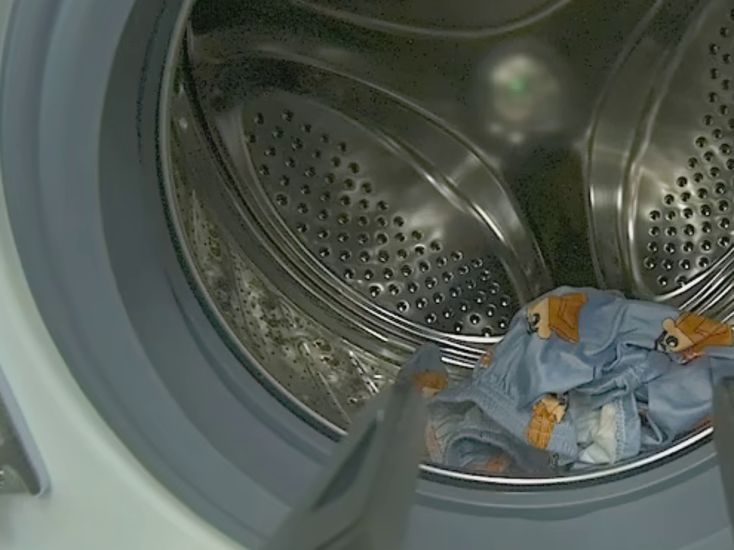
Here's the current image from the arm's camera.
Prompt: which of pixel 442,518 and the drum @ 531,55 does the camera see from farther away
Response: drum @ 531,55

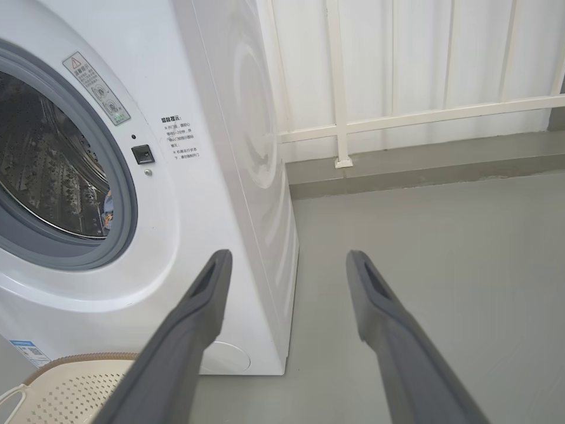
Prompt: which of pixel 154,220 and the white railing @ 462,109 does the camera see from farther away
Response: white railing @ 462,109

